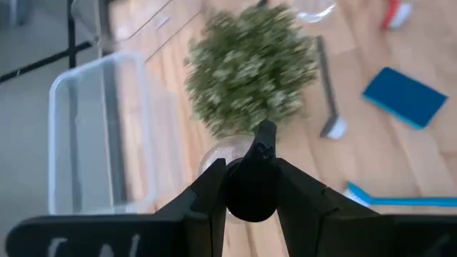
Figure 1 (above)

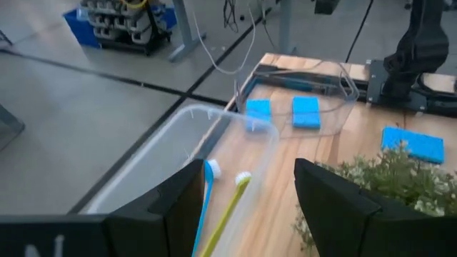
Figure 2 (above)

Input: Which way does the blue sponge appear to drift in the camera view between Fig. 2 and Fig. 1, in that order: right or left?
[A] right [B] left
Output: [A]
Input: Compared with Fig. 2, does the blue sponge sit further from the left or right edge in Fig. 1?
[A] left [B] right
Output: [A]
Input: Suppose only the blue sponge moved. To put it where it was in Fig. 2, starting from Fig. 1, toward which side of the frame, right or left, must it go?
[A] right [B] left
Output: [B]
